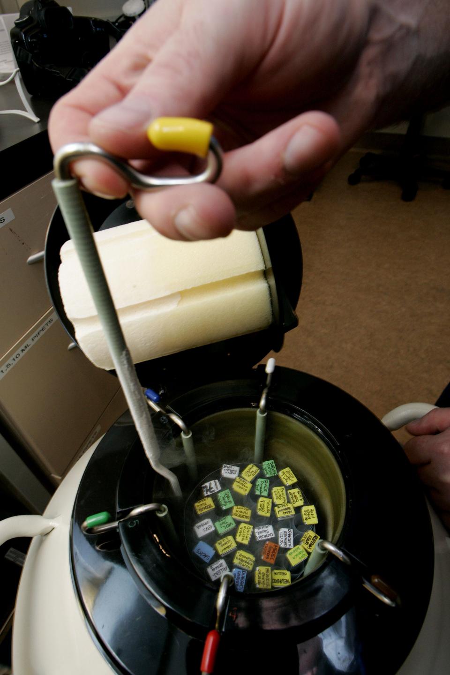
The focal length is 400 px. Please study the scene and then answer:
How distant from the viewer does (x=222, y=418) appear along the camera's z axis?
1.81 feet

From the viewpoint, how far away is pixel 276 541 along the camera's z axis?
20.7 inches

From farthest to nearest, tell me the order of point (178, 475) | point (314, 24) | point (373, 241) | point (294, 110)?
point (373, 241) > point (178, 475) > point (294, 110) > point (314, 24)

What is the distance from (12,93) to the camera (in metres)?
1.02

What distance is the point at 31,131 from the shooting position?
761 mm

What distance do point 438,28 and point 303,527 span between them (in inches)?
25.7

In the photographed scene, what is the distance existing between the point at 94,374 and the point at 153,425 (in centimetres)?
53

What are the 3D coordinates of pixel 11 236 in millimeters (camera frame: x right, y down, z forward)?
(-379, -180, 710)

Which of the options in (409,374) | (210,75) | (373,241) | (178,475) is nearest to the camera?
(210,75)

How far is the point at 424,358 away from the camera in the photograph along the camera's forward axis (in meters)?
1.40

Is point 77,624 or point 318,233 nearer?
point 77,624

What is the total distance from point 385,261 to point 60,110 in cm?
172

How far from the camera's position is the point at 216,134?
1.46 feet

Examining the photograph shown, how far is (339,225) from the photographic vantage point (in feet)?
6.59

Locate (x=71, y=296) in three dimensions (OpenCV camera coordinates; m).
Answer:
(-0.16, -0.04, 0.42)

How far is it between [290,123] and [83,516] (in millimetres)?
443

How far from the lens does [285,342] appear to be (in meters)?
1.48

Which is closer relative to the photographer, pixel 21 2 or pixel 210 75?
pixel 210 75

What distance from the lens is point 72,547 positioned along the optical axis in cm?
44

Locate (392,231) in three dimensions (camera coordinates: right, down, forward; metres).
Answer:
(0.82, -0.52, 1.95)

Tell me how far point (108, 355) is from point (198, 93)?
0.90 feet

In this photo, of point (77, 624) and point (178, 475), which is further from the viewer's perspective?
point (178, 475)
